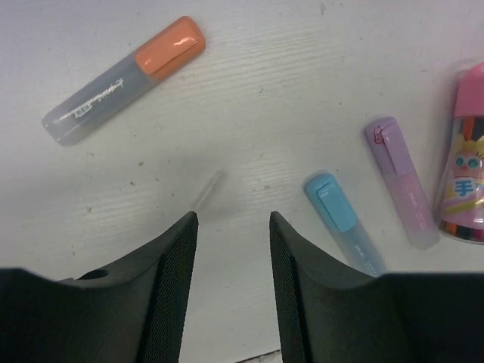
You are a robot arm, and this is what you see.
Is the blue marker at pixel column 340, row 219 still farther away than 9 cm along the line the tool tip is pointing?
no
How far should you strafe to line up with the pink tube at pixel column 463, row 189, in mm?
right 170 mm
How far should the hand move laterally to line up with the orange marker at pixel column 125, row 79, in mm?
left 68 mm
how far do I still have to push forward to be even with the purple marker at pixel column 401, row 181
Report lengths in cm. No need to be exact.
roughly 8 cm
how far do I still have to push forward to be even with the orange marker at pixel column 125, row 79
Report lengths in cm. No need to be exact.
roughly 9 cm
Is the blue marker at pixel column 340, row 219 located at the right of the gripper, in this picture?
yes
